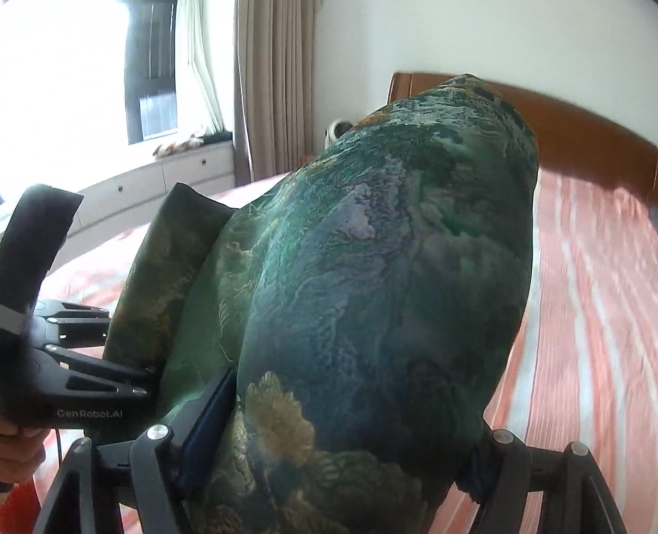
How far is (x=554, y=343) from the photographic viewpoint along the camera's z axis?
34.8 centimetres

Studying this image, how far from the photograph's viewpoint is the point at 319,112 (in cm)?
226.3

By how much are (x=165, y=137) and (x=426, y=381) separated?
2958 millimetres

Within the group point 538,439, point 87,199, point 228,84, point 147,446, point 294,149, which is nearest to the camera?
point 147,446

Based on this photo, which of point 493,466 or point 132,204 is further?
point 132,204

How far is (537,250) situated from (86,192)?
218.6cm

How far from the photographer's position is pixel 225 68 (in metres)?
1.780

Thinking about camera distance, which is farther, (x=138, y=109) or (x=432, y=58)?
(x=138, y=109)

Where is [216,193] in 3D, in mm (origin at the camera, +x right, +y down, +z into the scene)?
(-863, -586, 2124)

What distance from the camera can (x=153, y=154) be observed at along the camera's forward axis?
169.5cm

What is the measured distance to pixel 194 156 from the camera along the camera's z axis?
1857 mm

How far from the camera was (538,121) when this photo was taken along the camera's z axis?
3.955 ft

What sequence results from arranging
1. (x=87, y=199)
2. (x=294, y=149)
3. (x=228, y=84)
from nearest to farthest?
(x=87, y=199) < (x=228, y=84) < (x=294, y=149)

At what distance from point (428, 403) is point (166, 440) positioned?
0.229 ft

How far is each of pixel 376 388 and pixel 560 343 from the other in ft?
1.520

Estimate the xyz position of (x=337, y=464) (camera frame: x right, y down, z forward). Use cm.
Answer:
(0.2, 4.5, 5.7)

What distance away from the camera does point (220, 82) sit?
1.929 metres

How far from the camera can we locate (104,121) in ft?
5.781

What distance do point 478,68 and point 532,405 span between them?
1966mm

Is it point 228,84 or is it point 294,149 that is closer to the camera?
point 228,84

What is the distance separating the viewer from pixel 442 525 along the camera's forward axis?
0.502 ft

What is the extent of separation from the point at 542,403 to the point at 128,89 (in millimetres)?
3093

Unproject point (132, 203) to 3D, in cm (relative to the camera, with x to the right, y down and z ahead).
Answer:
(-128.4, -45.3, 159.3)
